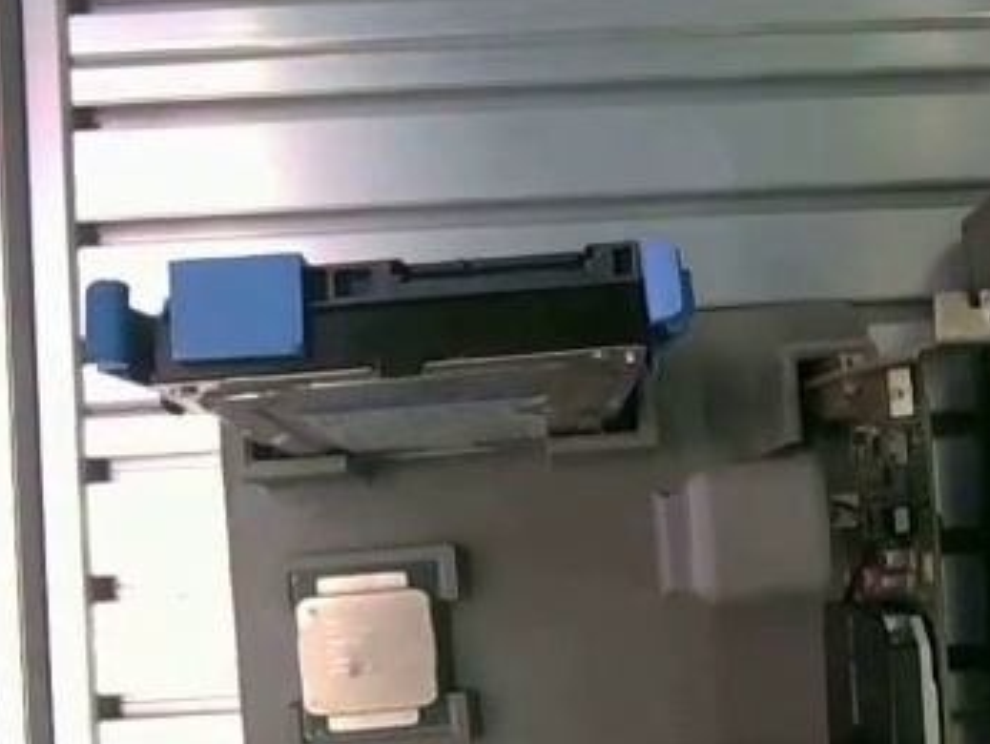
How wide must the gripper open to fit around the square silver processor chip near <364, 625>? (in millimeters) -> 43
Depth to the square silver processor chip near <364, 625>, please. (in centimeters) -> 35.6
